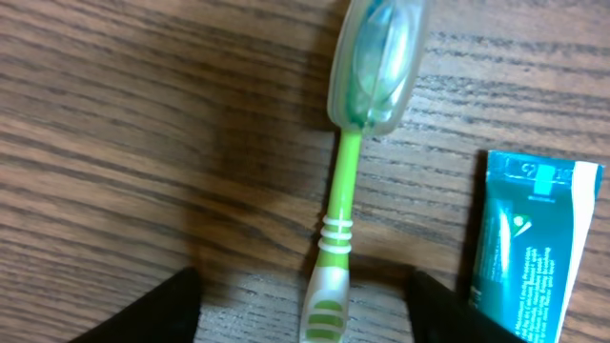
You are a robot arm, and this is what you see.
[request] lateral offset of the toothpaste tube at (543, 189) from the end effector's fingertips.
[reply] right 66 mm
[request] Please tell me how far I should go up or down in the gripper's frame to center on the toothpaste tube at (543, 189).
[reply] up 31 mm
